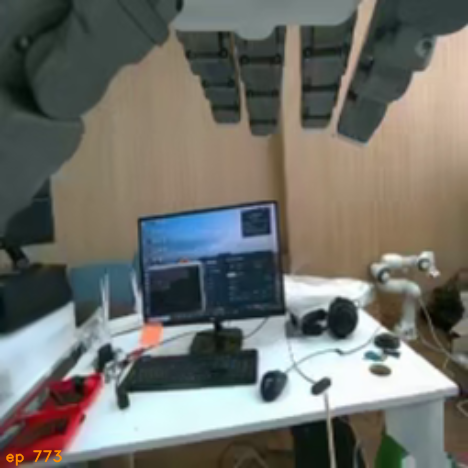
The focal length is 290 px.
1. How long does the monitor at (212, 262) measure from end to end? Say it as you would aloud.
Twenty-one inches
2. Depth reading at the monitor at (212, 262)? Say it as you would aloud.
Forty-three inches
